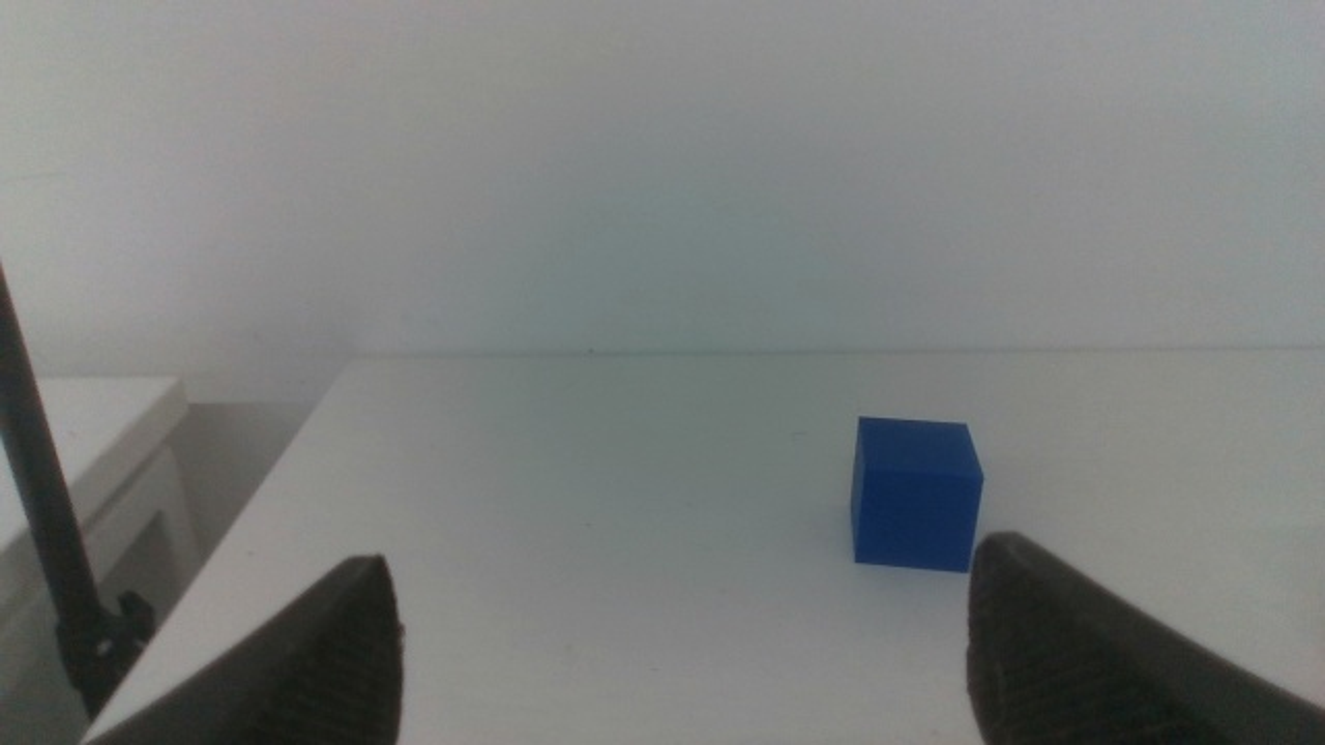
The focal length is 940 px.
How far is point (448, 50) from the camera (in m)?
0.56
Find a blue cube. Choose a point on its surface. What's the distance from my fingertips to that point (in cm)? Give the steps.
Where the fingertips would meet: at (692, 617), depth ≈ 11.9 cm
Blue cube: at (918, 483), depth ≈ 40.8 cm
Forward = object depth - fingertip depth = 40.8 - 11.9 = 28.9 cm
Right of the fingertips ≈ 10.7 cm
Down from the fingertips ≈ 1.7 cm
Total distance = sqrt(forward^2 + right^2 + down^2) = sqrt(28.9^2 + 10.7^2 + 1.7^2) = 30.9 cm
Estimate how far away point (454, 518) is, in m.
0.47
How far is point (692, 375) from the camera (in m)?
0.62
